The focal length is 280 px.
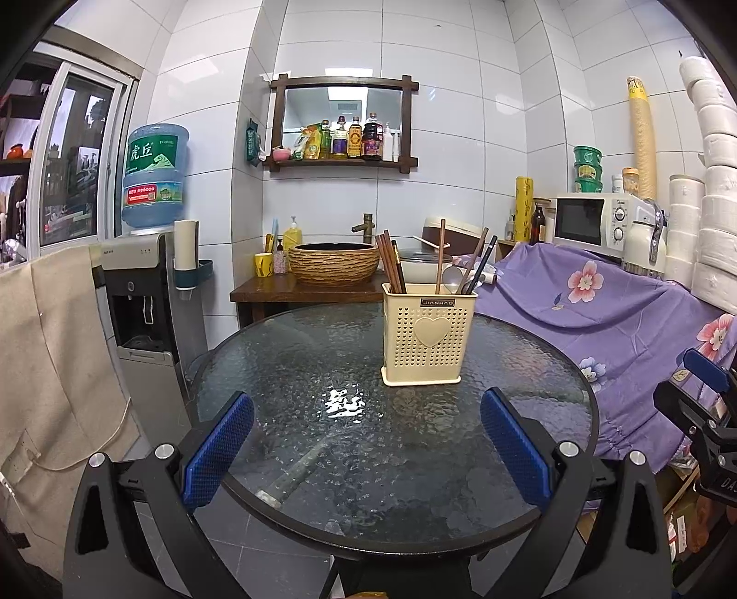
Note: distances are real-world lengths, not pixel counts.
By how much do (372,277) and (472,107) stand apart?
3.748ft

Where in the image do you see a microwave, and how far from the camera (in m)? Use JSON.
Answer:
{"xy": [594, 221], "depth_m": 0.796}

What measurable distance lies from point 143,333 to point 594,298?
5.181ft

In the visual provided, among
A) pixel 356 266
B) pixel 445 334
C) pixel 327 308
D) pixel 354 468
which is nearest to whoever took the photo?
pixel 354 468

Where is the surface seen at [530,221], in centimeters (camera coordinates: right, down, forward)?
(83.0, -45.3, 122.4)

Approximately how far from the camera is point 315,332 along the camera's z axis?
65.3cm

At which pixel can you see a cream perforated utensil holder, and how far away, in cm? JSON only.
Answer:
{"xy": [425, 333], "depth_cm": 41.8}

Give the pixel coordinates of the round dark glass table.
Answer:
[322, 442]

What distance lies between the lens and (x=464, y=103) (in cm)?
119.5

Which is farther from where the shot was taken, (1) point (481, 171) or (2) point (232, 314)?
(1) point (481, 171)

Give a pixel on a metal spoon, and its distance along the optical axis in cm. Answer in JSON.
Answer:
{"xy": [452, 276], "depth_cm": 45.3}

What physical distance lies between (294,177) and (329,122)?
0.34 meters

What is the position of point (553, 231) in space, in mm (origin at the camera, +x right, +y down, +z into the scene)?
(862, -363, 1074)

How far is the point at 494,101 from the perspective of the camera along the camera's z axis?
1.19 metres

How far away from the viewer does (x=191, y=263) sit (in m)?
0.80

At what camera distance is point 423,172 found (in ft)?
4.33

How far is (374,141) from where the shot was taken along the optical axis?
115.3cm

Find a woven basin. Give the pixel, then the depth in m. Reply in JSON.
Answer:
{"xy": [333, 262], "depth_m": 1.009}

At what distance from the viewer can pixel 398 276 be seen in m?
0.45

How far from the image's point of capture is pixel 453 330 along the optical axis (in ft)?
1.38

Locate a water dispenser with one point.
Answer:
[142,295]

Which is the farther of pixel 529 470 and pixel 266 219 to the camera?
pixel 266 219

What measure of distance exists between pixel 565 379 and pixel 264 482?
21.27 inches
